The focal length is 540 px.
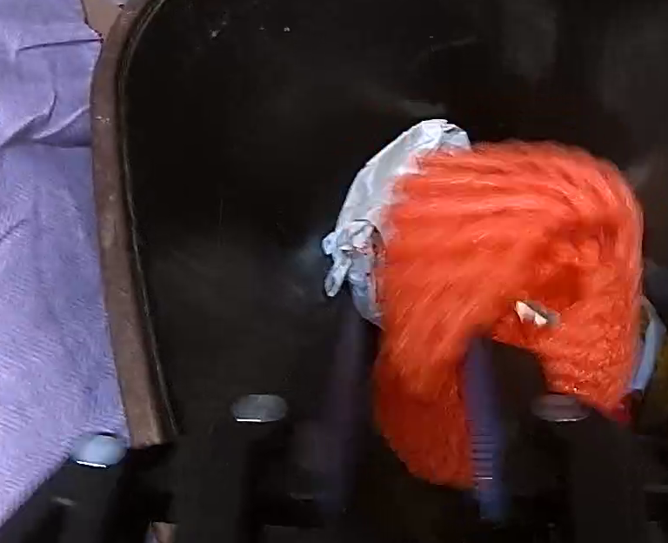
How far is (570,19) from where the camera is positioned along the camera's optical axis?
0.195m

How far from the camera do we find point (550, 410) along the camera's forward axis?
0.269 feet

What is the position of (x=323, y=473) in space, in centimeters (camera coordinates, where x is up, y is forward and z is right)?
(-3.1, 7.9, -0.2)

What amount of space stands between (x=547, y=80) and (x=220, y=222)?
7.13 inches

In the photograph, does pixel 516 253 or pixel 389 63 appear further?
pixel 389 63

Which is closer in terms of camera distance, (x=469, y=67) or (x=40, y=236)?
(x=40, y=236)

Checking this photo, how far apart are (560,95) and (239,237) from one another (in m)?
0.179

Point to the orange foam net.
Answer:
[496,274]

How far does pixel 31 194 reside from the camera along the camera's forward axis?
156 mm

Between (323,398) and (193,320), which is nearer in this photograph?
(323,398)

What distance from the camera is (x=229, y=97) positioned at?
0.245 m

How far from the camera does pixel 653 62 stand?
156 mm

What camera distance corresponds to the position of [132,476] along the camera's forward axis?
80mm

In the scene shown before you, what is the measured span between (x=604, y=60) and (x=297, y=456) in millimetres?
197

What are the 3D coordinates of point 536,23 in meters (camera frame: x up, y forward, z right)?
(0.117, 0.222, 0.095)

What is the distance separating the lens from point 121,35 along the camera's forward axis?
187mm

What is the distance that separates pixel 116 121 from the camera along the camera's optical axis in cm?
17.2
